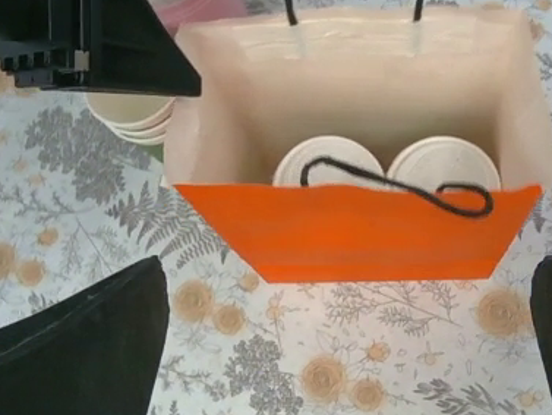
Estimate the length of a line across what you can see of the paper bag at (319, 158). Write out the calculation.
Real size: about 23.2 cm
Endpoints: (232, 247), (470, 8)
Apparent size = sqrt((470 - 232)^2 + (247 - 8)^2) = 337 px
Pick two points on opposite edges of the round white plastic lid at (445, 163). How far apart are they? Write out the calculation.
Real size: about 7.6 cm
Endpoints: (391, 165), (492, 162)
Apparent size = sqrt((492 - 391)^2 + (165 - 162)^2) = 101 px
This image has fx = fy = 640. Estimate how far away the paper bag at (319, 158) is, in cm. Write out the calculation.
Distance = focal length * real size / apparent size = 640 * 23.2 / 337 = 44.1 cm
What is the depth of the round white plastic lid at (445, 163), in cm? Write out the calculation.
Distance = focal length * real size / apparent size = 640 * 7.6 / 101 = 48.2 cm
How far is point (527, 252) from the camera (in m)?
0.594
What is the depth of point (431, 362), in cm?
57.1
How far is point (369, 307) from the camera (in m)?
0.593
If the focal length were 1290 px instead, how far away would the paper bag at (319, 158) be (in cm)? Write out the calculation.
Distance = focal length * real size / apparent size = 1290 * 23.2 / 337 = 88.8 cm
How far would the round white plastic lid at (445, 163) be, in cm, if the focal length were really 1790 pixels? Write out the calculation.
Distance = focal length * real size / apparent size = 1790 * 7.6 / 101 = 134.7 cm
